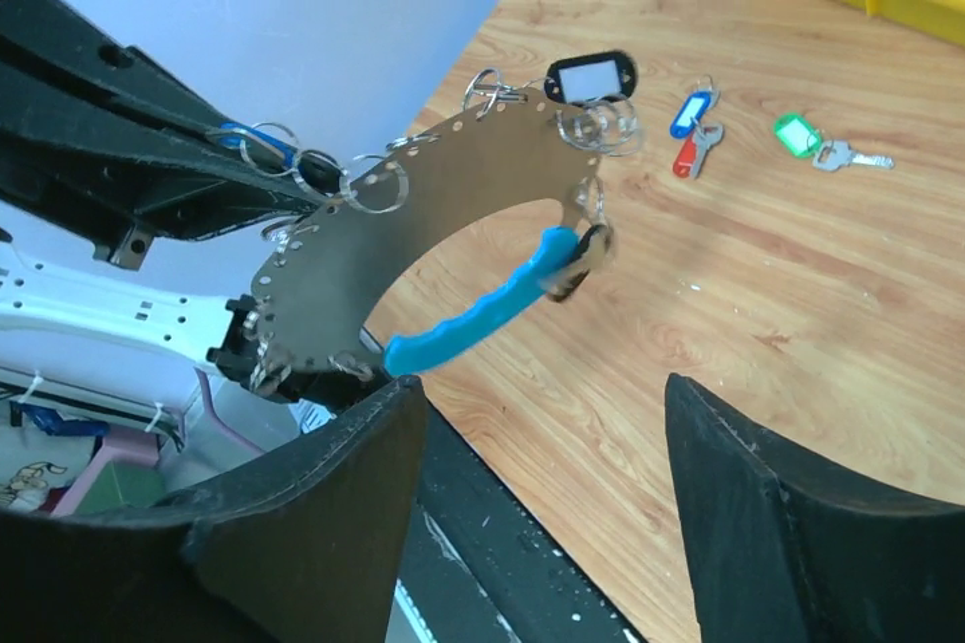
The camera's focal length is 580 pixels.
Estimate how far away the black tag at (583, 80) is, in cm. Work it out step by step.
Actual size ~ 3.9 cm
Endpoints: (544, 87), (635, 72)
Size in pixels = sqrt((635 - 544)**2 + (87 - 72)**2) = 92 px
Distance from the camera = focal length * actual size / size in pixels = 580 * 3.9 / 92 = 24.6 cm
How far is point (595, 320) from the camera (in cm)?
47.4
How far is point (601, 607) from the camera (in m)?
0.377
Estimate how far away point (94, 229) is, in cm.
22.4
